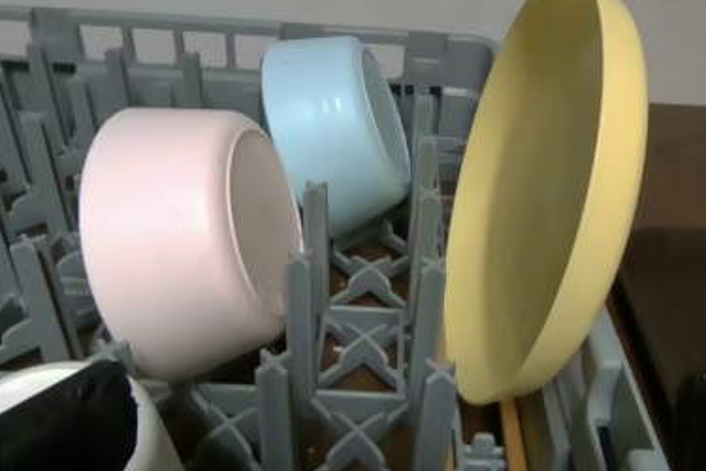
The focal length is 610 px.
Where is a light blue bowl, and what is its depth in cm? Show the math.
Position in the image: (328, 98)
Opposite edges: (299, 41), (374, 215)
Apparent span = sqrt((374 - 299)^2 + (215 - 41)^2) = 189 px
Physical span: about 10.3 cm
Distance = focal length * physical span / apparent span = 610 * 10.3 / 189 = 33.2 cm
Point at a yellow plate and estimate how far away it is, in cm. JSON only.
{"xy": [554, 153], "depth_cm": 28.1}
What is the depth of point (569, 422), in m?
0.21
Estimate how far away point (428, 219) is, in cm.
28.3
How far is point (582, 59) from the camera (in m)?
0.26
